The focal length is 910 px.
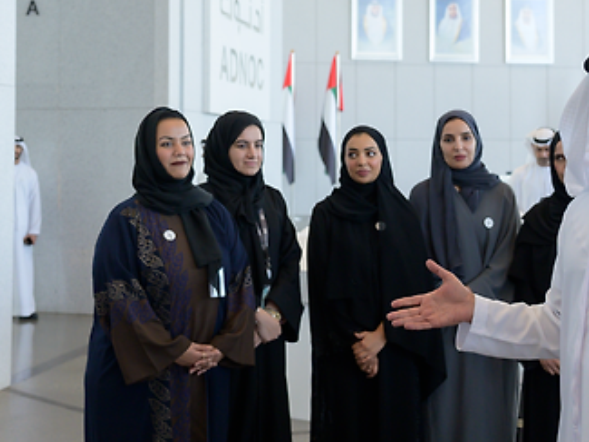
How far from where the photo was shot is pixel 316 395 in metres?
3.44

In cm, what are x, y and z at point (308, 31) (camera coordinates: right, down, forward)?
(20, -275, 1339)

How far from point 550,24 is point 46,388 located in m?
10.4

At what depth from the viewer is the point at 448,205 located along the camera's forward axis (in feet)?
12.0

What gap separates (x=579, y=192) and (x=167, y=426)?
55.3 inches

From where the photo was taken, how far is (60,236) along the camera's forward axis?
8586mm

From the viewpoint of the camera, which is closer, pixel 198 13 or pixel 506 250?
pixel 506 250

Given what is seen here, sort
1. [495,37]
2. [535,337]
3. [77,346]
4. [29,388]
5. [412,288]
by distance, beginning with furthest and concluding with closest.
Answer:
[495,37]
[77,346]
[29,388]
[412,288]
[535,337]

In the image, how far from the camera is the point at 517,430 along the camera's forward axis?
3.81m

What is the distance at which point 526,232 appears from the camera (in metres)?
3.56

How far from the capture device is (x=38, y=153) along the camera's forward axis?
8.54 m

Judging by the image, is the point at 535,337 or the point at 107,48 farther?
the point at 107,48

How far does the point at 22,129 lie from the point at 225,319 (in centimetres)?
613

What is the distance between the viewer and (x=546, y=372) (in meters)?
3.43

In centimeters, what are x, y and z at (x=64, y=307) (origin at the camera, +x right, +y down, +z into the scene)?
(-225, 84, 875)

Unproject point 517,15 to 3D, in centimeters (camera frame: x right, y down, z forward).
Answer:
(325, -302, 1387)

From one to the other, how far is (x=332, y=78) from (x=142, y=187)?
30.8ft

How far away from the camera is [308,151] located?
13.4 meters

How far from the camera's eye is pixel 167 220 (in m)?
2.98

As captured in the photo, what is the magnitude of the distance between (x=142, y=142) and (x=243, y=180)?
0.57 m

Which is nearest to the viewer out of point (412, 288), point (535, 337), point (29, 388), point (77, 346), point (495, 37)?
point (535, 337)

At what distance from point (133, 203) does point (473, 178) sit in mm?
1418

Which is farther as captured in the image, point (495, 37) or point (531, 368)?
point (495, 37)
